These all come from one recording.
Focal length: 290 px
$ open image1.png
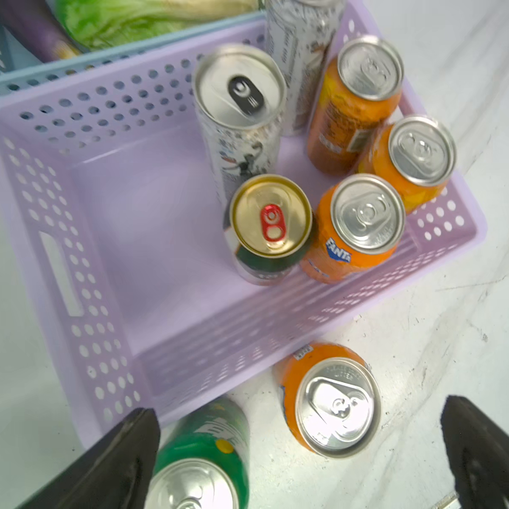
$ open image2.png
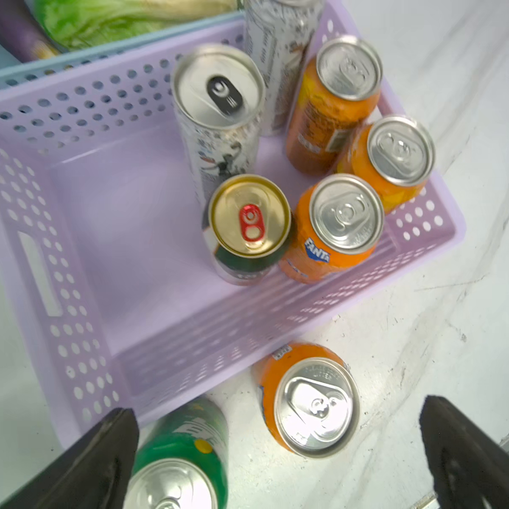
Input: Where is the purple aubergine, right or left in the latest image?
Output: left
